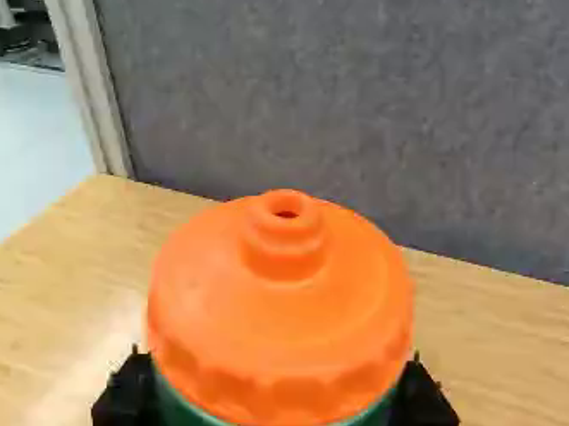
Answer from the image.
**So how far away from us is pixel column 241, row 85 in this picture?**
0.421 metres

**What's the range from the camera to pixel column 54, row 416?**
0.265 metres

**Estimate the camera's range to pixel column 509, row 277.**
0.395 metres

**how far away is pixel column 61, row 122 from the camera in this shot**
2.203 metres

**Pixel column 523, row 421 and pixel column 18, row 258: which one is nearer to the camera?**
pixel column 523, row 421

